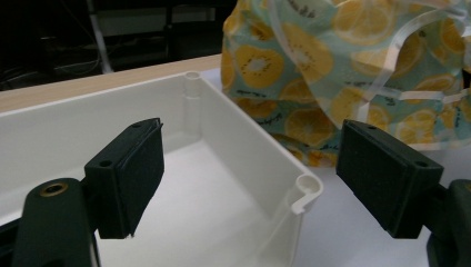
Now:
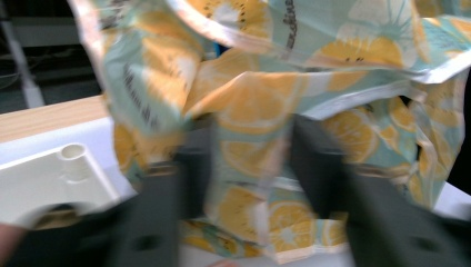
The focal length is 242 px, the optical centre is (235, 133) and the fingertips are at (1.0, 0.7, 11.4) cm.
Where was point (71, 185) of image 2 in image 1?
[189, 100]
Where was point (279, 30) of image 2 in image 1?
out of view
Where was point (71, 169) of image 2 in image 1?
[190, 88]
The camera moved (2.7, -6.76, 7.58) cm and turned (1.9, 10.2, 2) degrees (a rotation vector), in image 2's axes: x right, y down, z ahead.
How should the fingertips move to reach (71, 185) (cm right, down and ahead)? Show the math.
Match in image 1: (189, 100)
Lens distortion: small
With the camera's turn undone = (189, 100) rotated by (-1.9, -10.2, -2) degrees = (142, 109)
Parallax in y = 109 - 185 = -76 px
Pixels from centre = 109 - 133 = -24 px
Depth = (focal length * move down - pixels from centre * move ahead) / parallax = (242 * (-6.76) - (-24) * 7.58) / (-76) = (-1635.92 - (-181.92)) / (-76) = -1454 / (-76) = 19.1 cm
Right of the camera ≈ -13.1 cm
Down from the camera ≈ 4.1 cm
Offset = (right, down, depth) - fingertips = (-13.1, 4.1, 19.1) - (1.0, 0.7, 11.4) = (-14.1, 3.4, 7.7) cm
Would closing now pinch that exact spot? no
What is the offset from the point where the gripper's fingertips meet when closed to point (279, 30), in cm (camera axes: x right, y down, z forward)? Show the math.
Match in image 1: out of view, so can't triangulate
Depth ≈ 9.9 cm
Right of the camera = (x - centre x) * depth / focal length = (279 - 235) * 9.9 / 242 = 1.8 cm
Down from the camera = (y - centre y) * depth / focal length = (30 - 133) * 9.9 / 242 = -4.2 cm
Offset = (right, down, depth) - fingertips = (1.8, -4.2, 9.9) - (1.0, 0.7, 11.4) = (0.8, -4.9, -1.5) cm
Would closing now pinch that exact spot? no
